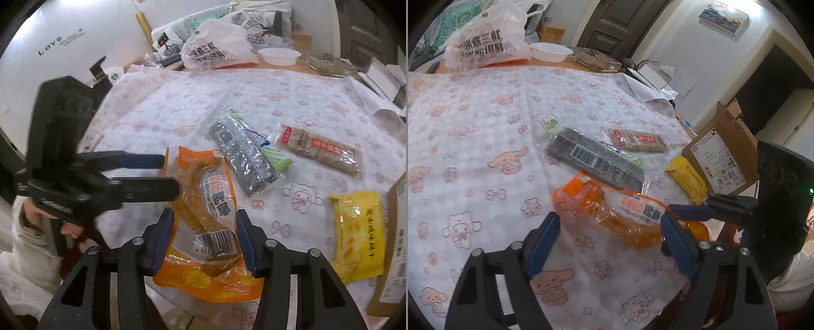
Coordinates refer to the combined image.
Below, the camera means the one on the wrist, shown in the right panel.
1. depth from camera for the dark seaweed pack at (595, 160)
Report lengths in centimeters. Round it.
~18 centimeters
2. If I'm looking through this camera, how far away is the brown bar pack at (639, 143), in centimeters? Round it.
~25 centimeters
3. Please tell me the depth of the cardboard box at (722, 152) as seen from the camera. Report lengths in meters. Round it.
~0.25 meters
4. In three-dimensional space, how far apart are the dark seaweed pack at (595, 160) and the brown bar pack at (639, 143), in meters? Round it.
~0.10 meters
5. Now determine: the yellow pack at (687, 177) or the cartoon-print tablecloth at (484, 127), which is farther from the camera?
the yellow pack
